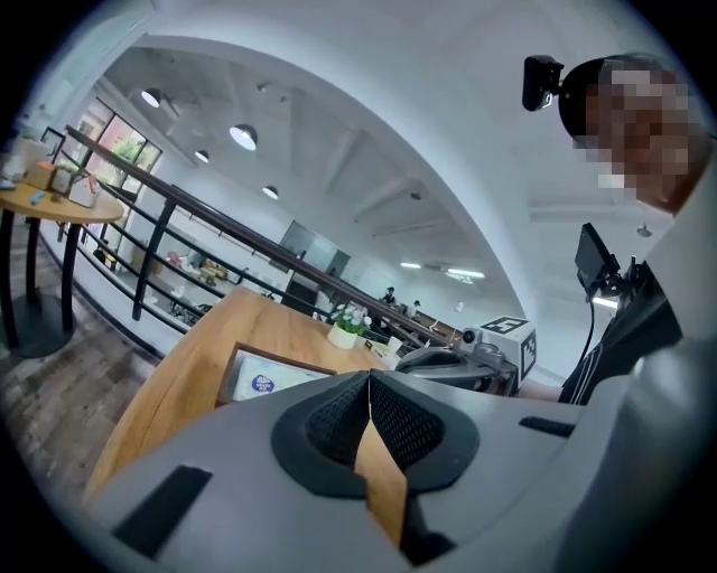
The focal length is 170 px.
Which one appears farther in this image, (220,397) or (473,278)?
(473,278)

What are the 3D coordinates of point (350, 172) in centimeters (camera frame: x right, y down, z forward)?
(-39.6, -336.0, 442.0)

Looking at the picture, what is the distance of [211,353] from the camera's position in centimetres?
29.5

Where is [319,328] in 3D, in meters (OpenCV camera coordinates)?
(-0.227, 0.218, 0.850)

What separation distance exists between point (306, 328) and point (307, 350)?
0.197 meters

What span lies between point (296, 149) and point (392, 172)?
3.061m

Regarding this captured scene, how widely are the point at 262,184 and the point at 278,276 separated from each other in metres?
3.699

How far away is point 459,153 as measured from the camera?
1.452 metres

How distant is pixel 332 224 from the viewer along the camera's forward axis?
6.554 m

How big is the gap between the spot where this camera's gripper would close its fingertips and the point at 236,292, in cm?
78.6

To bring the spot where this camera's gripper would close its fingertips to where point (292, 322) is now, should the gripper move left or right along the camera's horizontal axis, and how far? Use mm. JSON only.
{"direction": "left", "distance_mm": 327}

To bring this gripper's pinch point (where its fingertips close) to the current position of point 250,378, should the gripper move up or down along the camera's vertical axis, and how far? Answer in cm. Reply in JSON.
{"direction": "down", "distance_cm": 7.8}

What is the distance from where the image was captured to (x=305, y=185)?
18.562 feet

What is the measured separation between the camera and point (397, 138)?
44.90 inches

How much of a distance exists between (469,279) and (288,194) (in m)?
7.160

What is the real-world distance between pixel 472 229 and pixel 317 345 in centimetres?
204.1

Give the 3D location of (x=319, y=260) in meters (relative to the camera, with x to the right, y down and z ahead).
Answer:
(-1.871, -1.141, 7.065)

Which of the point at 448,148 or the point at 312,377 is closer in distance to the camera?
the point at 312,377

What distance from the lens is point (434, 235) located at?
16.318 feet

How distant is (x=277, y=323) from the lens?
62.4 cm

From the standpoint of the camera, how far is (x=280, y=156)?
176.31 inches

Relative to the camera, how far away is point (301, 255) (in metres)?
6.736

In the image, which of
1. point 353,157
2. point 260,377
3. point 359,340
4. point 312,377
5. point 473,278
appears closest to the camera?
point 260,377

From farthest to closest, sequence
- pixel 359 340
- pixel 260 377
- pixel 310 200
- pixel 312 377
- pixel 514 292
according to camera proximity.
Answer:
pixel 310 200
pixel 514 292
pixel 359 340
pixel 312 377
pixel 260 377

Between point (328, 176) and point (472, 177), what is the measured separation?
4.811 meters

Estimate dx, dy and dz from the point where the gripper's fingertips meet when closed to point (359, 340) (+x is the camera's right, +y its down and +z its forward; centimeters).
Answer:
(-3.6, 28.5, 91.8)
